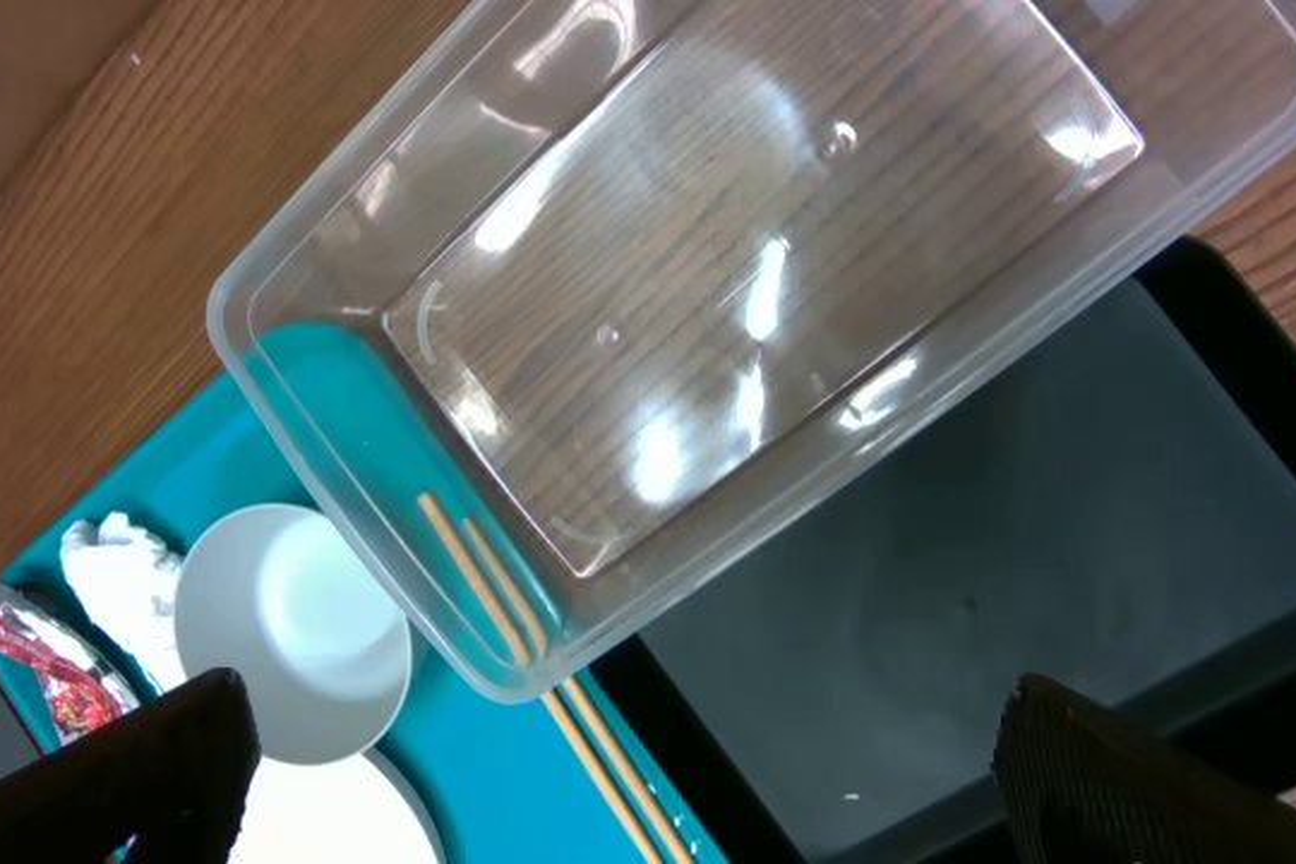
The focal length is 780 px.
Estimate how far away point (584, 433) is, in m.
0.348
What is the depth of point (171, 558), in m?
0.393
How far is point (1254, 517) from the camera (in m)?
0.289
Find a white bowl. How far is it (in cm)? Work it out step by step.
Location: (289, 615)
Opposite edges: (200, 538), (385, 729)
Span in the image = sqrt((385 - 200)**2 + (729 - 538)**2) = 266 px
Real span ~ 12.2 cm
Distance from the camera = focal length * real span / span in the image = 780 * 12.2 / 266 = 35.8 cm
